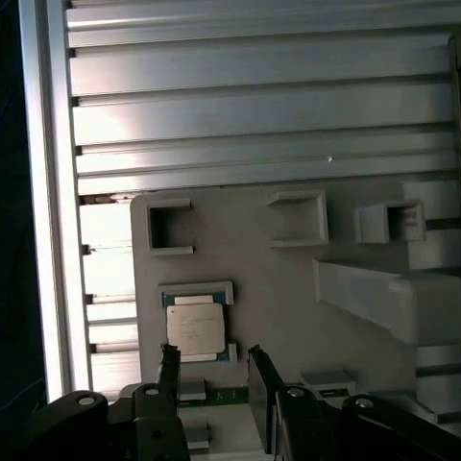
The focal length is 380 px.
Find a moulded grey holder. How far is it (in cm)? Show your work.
Pixel: (381, 223)
Opposite edges: (355, 225), (424, 219)
Apparent span = sqrt((424 - 355)**2 + (225 - 219)**2) = 69 px
Physical span ~ 4.8 cm
Depth = focal length * physical span / apparent span = 380 * 4.8 / 69 = 26.4 cm
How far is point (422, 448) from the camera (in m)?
0.08
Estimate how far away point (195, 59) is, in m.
0.30
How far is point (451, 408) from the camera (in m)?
0.30
